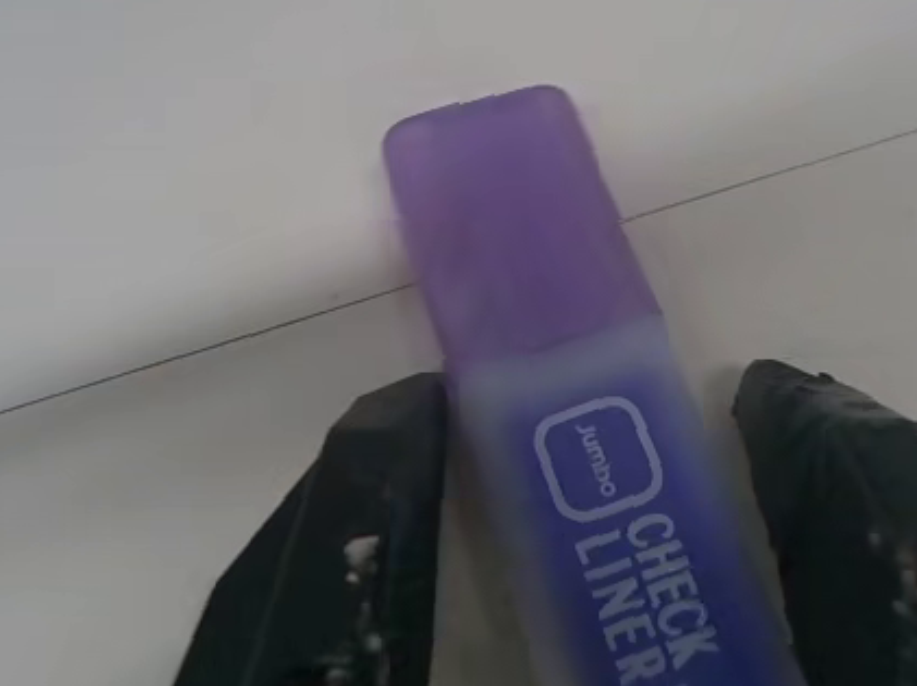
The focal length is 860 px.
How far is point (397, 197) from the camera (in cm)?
11.0
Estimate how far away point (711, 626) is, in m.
0.09
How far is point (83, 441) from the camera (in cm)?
11.0
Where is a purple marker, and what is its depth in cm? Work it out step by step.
Pixel: (656, 634)
Endpoints: (497, 520), (710, 455)
Apparent span = sqrt((710 - 497)^2 + (520 - 455)^2) = 223 px
Actual span: about 2.4 cm
Distance = focal length * actual span / apparent span = 860 * 2.4 / 223 = 9.3 cm
